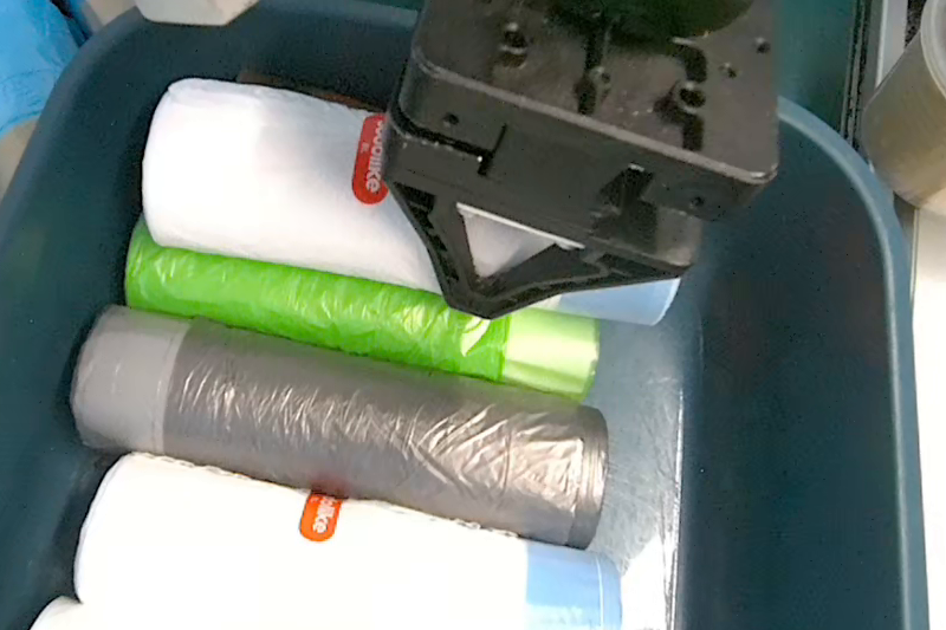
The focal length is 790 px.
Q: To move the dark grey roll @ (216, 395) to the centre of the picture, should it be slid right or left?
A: right
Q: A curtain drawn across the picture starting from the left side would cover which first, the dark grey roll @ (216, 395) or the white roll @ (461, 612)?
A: the dark grey roll
